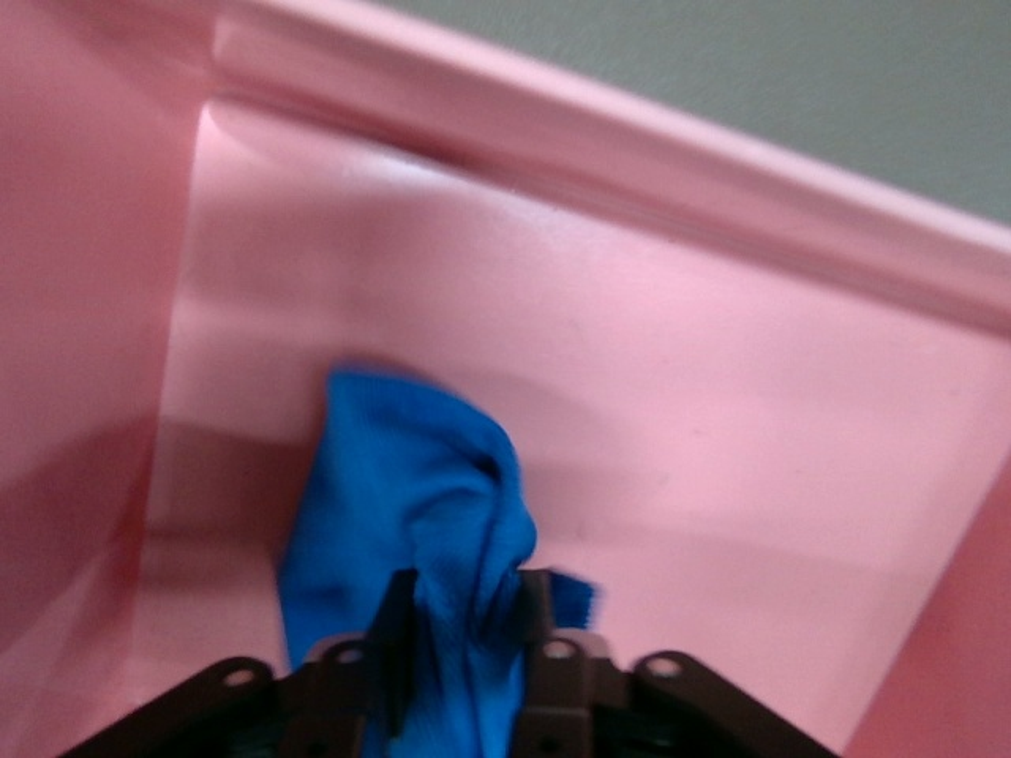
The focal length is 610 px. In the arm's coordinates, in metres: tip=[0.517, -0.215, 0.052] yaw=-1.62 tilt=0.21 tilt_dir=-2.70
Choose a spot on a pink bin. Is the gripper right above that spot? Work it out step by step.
Pink bin: at (735, 346)
Where the gripper would land: (469, 603)
Offset right in the picture ≈ 0.088 m
Offset up in the picture ≈ 0.057 m
Picture right, in the arm's axes = (cos(yaw), sin(yaw)) = (cos(-1.62), sin(-1.62)) = (-0.049, -0.999)
Picture up, in the arm's axes = (-sin(yaw), cos(yaw)) = (0.999, -0.049)
Move = offset right × picture right + offset up × picture up = 0.088 × (-0.049, -0.999) + 0.057 × (0.999, -0.049) = (0.053, -0.091) m
Target = tip + move = (0.517, -0.215) + (0.053, -0.091) = (0.570, -0.306) m
Distance to move = √(0.053² + (-0.091)²) = 0.105 m
Lined up (within 0.02 m)? 0.105 ≥ 0.02, so no
